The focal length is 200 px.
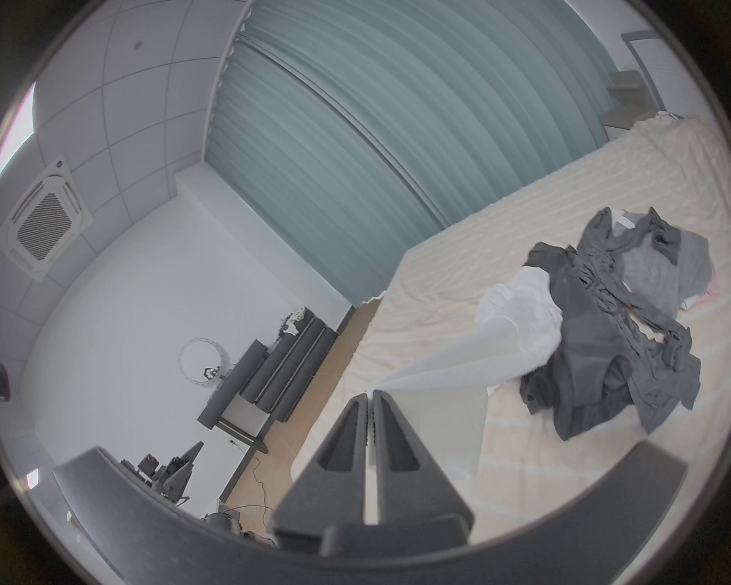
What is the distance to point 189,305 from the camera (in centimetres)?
175.3

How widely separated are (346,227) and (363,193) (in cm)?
40.4

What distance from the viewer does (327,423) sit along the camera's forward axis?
25.45 inches

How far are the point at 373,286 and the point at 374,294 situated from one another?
0.122 m

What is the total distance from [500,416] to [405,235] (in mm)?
1533

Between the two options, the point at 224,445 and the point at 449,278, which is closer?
the point at 449,278

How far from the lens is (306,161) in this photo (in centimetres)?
147.2

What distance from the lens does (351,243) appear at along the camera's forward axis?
1.948m

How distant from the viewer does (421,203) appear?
4.503 feet

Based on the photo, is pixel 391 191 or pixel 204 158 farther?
pixel 204 158

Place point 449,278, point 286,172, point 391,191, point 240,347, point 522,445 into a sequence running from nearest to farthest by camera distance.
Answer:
point 522,445 < point 449,278 < point 391,191 < point 286,172 < point 240,347

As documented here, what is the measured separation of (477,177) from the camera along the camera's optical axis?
1.063 metres

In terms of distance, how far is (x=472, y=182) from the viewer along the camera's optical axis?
109.9cm

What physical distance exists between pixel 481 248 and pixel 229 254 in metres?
2.644

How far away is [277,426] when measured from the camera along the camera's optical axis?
1806 millimetres

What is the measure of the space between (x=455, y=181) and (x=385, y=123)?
60.8 cm

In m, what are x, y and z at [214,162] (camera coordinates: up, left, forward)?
(1.631, 1.883, 1.805)

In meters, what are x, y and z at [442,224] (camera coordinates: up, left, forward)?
(0.519, -0.588, 1.388)

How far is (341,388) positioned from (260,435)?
191.8cm

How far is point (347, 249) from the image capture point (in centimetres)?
202.1

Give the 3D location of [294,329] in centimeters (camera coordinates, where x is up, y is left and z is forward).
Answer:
(-40.0, 78.3, 208.2)

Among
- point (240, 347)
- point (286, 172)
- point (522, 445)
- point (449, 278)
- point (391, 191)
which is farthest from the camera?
point (240, 347)

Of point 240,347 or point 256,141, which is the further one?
point 240,347
